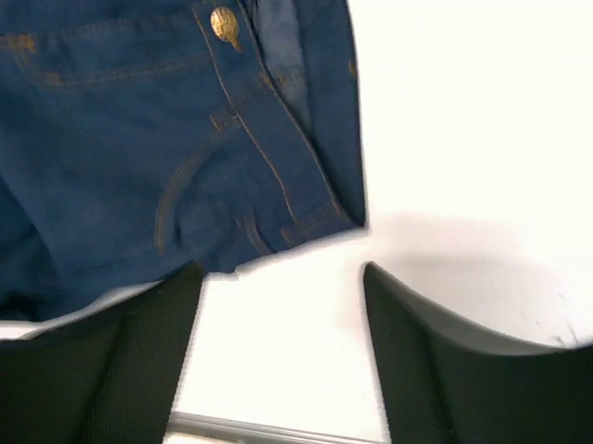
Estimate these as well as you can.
range to the brass button from gripper tips (centimeters)	23.8
